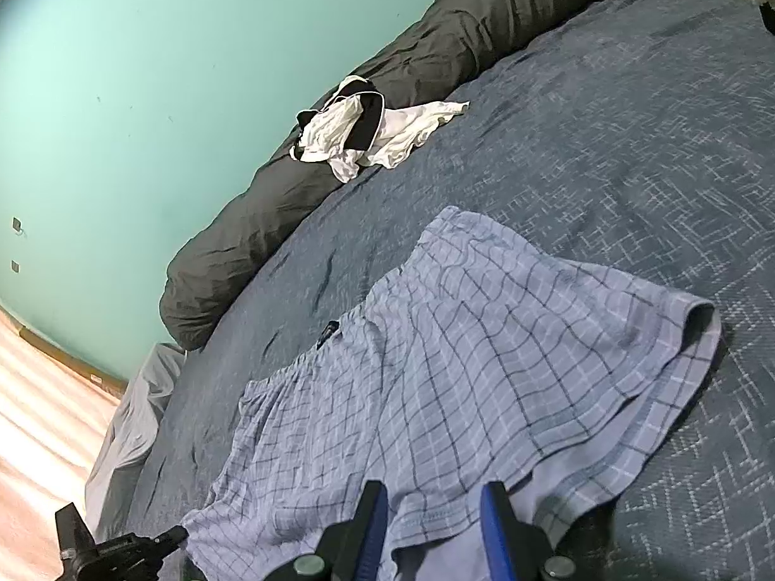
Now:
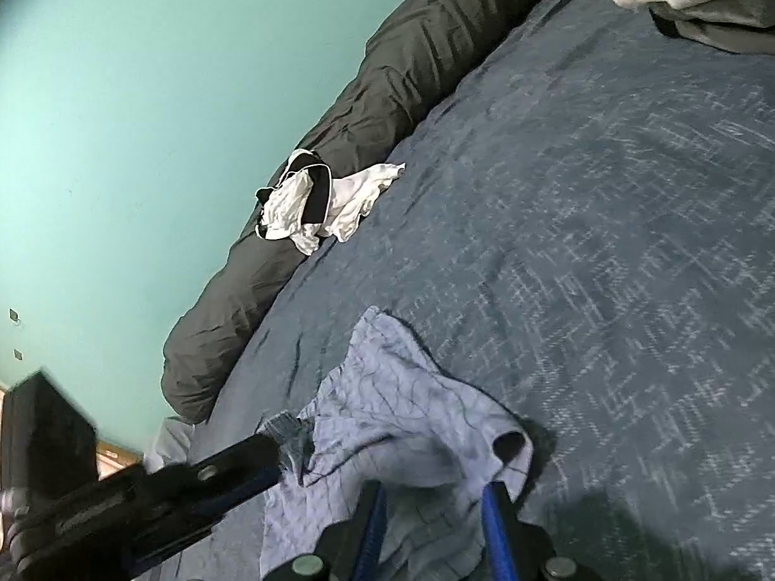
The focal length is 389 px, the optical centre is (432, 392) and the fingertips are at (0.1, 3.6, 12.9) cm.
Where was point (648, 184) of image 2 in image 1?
out of view
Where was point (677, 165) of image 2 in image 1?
out of view
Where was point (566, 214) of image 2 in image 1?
[699, 141]
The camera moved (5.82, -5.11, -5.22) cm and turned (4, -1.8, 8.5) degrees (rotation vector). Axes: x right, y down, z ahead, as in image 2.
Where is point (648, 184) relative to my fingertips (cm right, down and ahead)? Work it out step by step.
Match in image 1: out of view, so can't triangulate
Depth ≈ 16.5 cm
Right of the camera ≈ 11.7 cm
Down from the camera ≈ -11.3 cm
Offset = (right, down, depth) − fingertips = (11.7, -11.3, 16.5) − (0.1, 3.6, 12.9) = (11.6, -14.9, 3.6) cm
Between the fingers? no
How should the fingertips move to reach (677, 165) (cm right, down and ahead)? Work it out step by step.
Match in image 1: out of view, so can't triangulate
Depth ≈ 15.1 cm
Right of the camera ≈ 13.2 cm
Down from the camera ≈ -12.2 cm
Offset = (right, down, depth) − fingertips = (13.2, -12.2, 15.1) − (0.1, 3.6, 12.9) = (13.1, -15.8, 2.2) cm
Between the fingers? no
